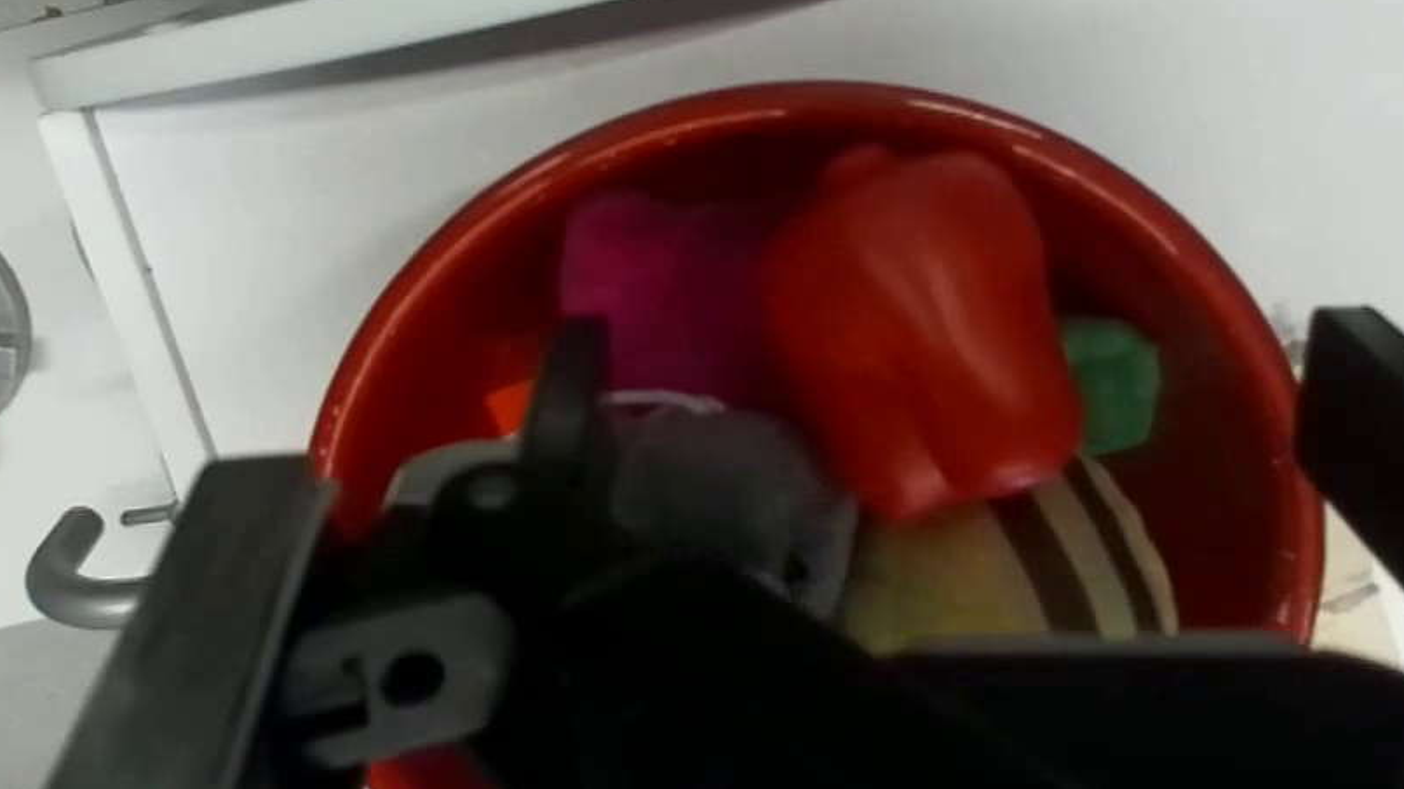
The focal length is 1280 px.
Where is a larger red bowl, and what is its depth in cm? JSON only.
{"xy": [744, 141], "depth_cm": 19.3}
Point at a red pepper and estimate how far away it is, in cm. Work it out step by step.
Location: (908, 281)
Edge pixels: (870, 147), (959, 501)
Span in the image = √((959 − 870)² + (501 − 147)²) = 365 px
True span ≈ 4.9 cm
Depth = focal length × true span ÷ span in the image = 1280 × 4.9 ÷ 365 = 17.2 cm
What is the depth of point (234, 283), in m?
0.240
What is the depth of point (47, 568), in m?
0.522
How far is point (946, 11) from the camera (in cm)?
22.7
